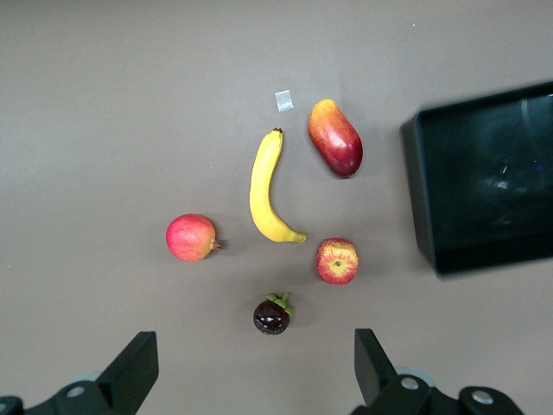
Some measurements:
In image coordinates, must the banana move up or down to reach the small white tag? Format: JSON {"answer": "up"}
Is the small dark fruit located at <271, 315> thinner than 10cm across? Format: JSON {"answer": true}
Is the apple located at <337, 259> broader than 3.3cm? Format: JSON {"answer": true}
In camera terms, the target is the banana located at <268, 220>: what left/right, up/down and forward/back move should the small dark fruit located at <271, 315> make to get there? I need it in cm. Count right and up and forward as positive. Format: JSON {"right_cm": -0.5, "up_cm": 15.4, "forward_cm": -1.0}
